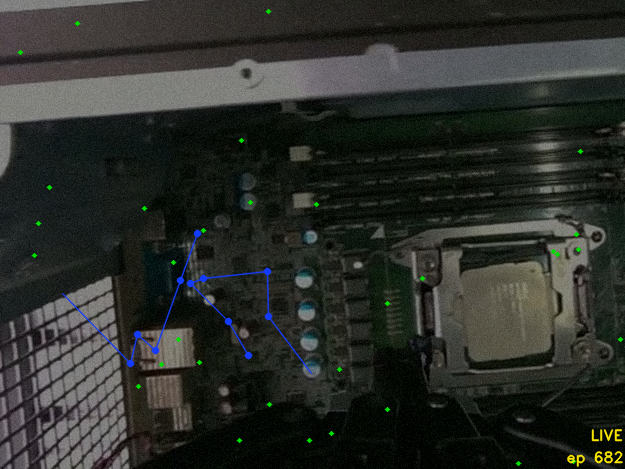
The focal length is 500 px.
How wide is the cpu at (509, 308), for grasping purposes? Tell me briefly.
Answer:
Roughly 4.2 cm.
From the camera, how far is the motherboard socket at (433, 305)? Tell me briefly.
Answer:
23.1 cm.
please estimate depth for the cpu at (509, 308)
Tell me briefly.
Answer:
It's 22.9 cm away.
